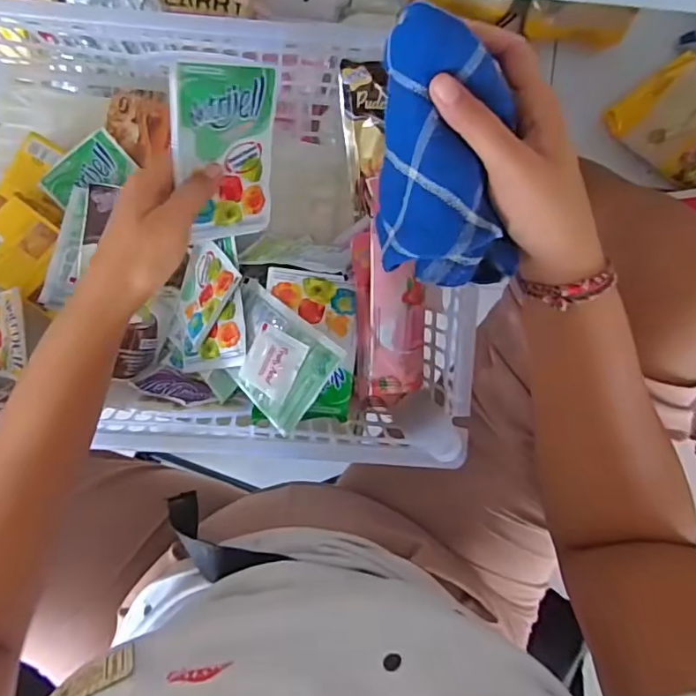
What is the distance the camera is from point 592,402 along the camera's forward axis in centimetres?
32.2

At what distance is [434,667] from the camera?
0.242m

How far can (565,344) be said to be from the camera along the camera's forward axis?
1.022 ft

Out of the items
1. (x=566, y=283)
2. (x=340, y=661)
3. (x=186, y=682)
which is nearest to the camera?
(x=186, y=682)

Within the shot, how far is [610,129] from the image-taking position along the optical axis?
741mm

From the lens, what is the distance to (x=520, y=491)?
0.409 m

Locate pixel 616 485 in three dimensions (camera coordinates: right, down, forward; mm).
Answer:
(156, 77, 336)

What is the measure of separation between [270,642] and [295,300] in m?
0.236

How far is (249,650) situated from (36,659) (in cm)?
25.6

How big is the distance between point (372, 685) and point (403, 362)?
0.220 metres

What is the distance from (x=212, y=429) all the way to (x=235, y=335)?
0.251 feet

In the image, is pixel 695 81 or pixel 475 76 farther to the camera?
pixel 695 81

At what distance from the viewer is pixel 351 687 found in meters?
0.238

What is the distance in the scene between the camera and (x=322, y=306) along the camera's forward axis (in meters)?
0.419

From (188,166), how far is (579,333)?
25.5 centimetres

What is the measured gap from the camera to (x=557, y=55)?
0.734 metres

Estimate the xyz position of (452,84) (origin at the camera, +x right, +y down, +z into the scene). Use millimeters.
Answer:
(51, -131, 241)

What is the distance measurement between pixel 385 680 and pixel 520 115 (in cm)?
27.4

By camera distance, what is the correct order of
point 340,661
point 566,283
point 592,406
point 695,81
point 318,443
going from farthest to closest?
point 695,81 → point 318,443 → point 592,406 → point 566,283 → point 340,661

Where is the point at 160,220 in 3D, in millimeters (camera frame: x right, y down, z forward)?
(-110, -76, 282)

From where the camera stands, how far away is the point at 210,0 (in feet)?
1.898

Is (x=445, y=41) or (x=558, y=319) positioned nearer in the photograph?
(x=445, y=41)

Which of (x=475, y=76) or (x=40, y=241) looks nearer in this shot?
(x=475, y=76)
